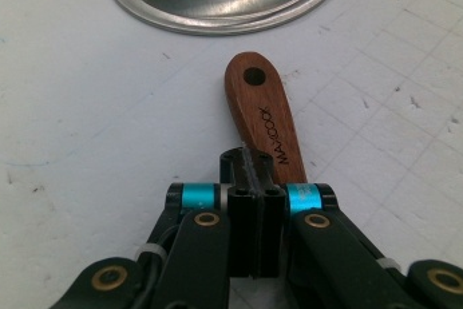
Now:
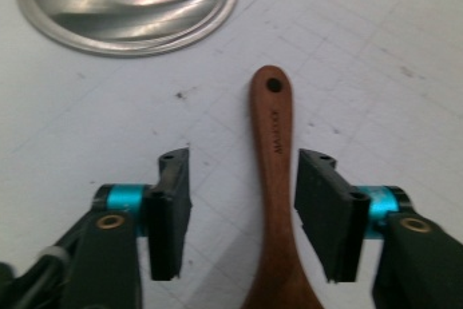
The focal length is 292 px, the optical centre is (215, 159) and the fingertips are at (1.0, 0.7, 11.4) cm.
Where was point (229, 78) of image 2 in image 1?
[339, 59]
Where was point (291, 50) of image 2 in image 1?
[421, 25]
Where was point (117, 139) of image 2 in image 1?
[204, 128]
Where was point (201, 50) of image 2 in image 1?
[303, 27]
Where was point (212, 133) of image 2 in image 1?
[319, 125]
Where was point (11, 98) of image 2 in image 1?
[94, 79]
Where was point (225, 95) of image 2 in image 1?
[335, 80]
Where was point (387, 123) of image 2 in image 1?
out of view
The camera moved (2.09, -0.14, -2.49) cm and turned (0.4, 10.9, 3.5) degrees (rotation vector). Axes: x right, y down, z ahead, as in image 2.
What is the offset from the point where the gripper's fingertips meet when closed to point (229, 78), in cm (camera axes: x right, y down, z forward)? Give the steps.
Same point in image 1: (339, 59)
Lens distortion: small
Without the rotation = (339, 59) rotated by (-0.4, -10.9, -3.5) degrees = (272, 62)
Disparity in x = 272 − 229 = 43 px
Pixels from centre = 272 − 215 = 57 px
Depth = (focal length × move right − pixels from centre × move ahead) / disparity = (292 × 2.09 − 57 × (-2.49)) / 43 = (610.28 − (-141.93)) / 43 = 752.21 / 43 = 17.5 cm
Right of the camera = (x − centre x) × depth / focal length = (229 − 215) × 17.5 / 292 = 0.8 cm
Down from the camera = (y − centre y) × depth / focal length = (78 − 159) × 17.5 / 292 = -4.9 cm
From the fingertips = (right, down, depth) − fingertips = (0.8, -4.9, 17.5) − (1.0, 0.7, 11.4) = (-0.2, -5.6, 6.1) cm
If I closed now, would that point be between the fingertips? no
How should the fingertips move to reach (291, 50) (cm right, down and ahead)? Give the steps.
Same point in image 1: (421, 25)
Lens distortion: small
Without the rotation = (421, 25) rotated by (-0.4, -10.9, -3.5) degrees = (339, 31)
Disparity in x = 339 − 291 = 48 px
Pixels from centre = 339 − 215 = 124 px
Depth = (focal length × move right − pixels from centre × move ahead) / disparity = (292 × 2.09 − 124 × (-2.49)) / 48 = (610.28 − (-308.76)) / 48 = 919.04 / 48 = 19.1 cm
Right of the camera = (x − centre x) × depth / focal length = (291 − 215) × 19.1 / 292 = 5.0 cm
Down from the camera = (y − centre y) × depth / focal length = (50 − 159) × 19.1 / 292 = -7.1 cm
From the fingertips = (right, down, depth) − fingertips = (5.0, -7.1, 19.1) − (1.0, 0.7, 11.4) = (4.0, -7.8, 7.7) cm
If I closed now, would that point be between the fingertips? no
